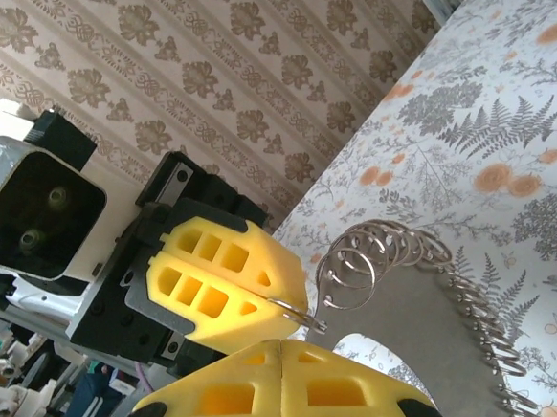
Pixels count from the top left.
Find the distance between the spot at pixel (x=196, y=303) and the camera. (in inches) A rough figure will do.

6

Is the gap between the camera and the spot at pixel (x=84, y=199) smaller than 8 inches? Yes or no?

yes

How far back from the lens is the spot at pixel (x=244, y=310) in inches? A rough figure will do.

5

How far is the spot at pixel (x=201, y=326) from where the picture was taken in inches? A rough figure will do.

5

